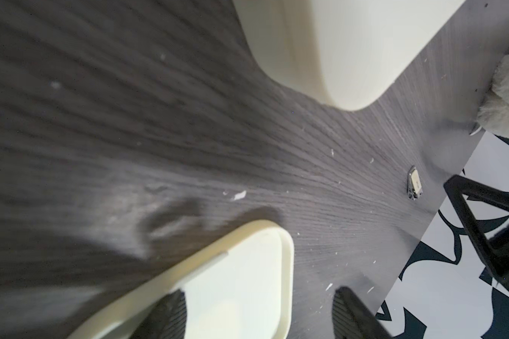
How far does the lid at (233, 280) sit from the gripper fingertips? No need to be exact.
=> 0.02 metres
